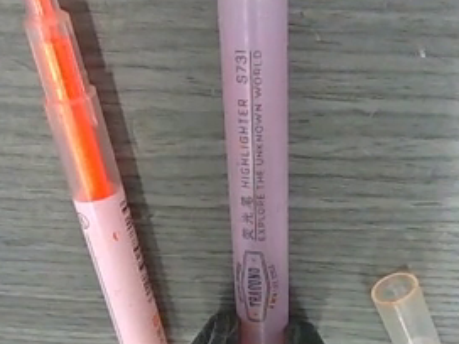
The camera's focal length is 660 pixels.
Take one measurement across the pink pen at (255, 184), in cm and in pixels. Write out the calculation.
Physical size ≈ 1.1 cm
Endpoints: (230, 185), (288, 184)
Apparent size = √((288 − 230)² + (185 − 184)²) = 58 px
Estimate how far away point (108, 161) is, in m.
0.124
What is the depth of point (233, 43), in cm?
10.8
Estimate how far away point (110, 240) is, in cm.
12.9
